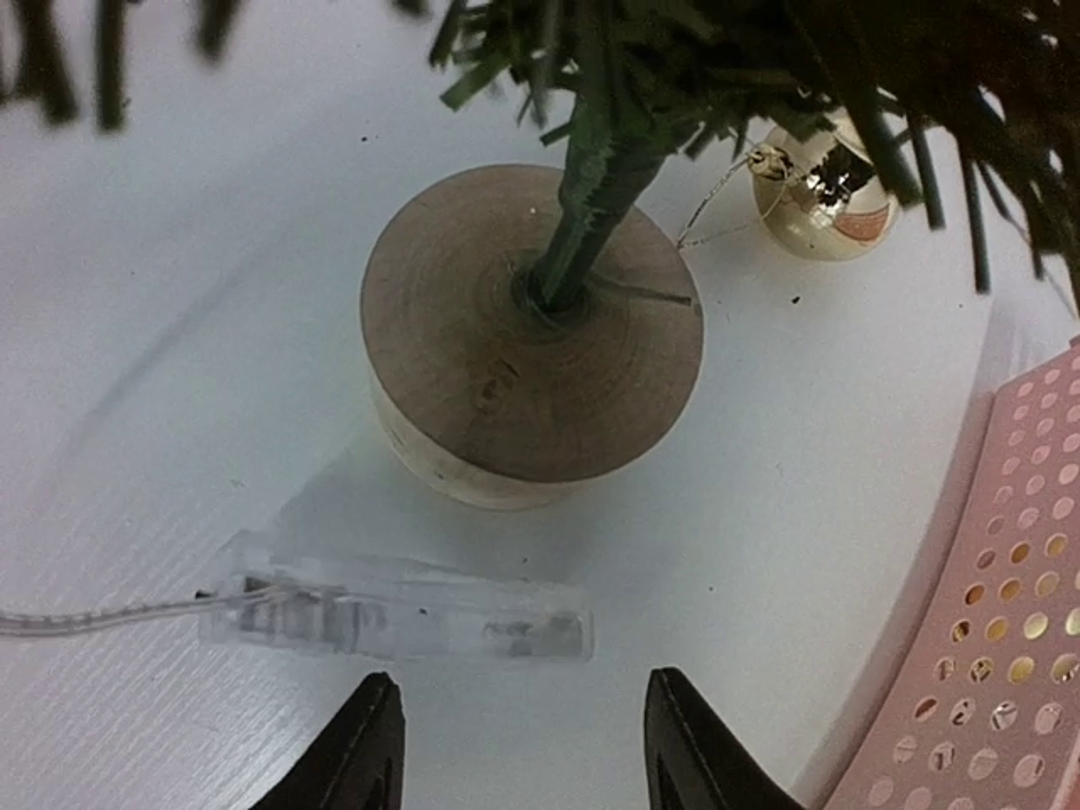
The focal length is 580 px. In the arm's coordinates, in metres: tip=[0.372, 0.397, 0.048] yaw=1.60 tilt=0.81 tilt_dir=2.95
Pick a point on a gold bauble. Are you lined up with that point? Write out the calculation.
Gold bauble: at (820, 198)
Spot straight below the gripper: (483, 668)
Gap right in the picture ≈ 0.107 m
Gap up in the picture ≈ 0.140 m
Picture right, in the arm's axes = (cos(yaw), sin(yaw)) = (cos(1.60), sin(1.60)) = (-0.029, 1.000)
Picture up, in the arm's axes = (-sin(yaw), cos(yaw)) = (-1.000, -0.029)
Move = gap right × picture right + gap up × picture up = 0.107 × (-0.029, 1.000) + 0.140 × (-1.000, -0.029) = (-0.143, 0.103) m
Goal = tip + move = (0.372, 0.397) + (-0.143, 0.103) = (0.229, 0.500) m
Length of the move = √((-0.143)² + 0.103²) = 0.176 m
Lined up (within 0.02 m)? 0.176 ≥ 0.02, so no
